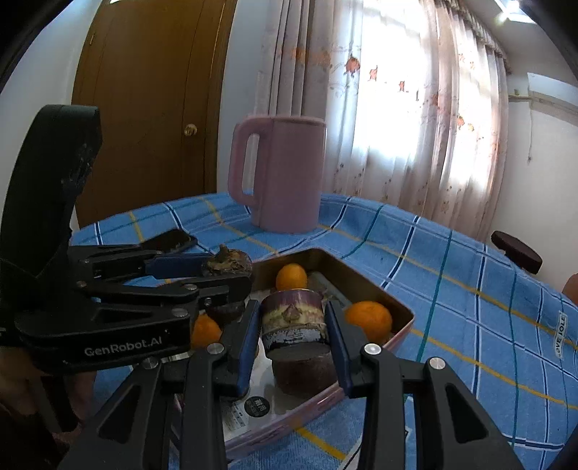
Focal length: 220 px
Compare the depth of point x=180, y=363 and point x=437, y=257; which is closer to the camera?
point x=180, y=363
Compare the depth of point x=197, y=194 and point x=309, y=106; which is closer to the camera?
point x=309, y=106
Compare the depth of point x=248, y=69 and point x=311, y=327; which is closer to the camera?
point x=311, y=327
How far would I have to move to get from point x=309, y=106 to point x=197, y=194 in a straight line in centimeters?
68.0cm
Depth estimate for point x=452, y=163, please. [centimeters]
120.8cm
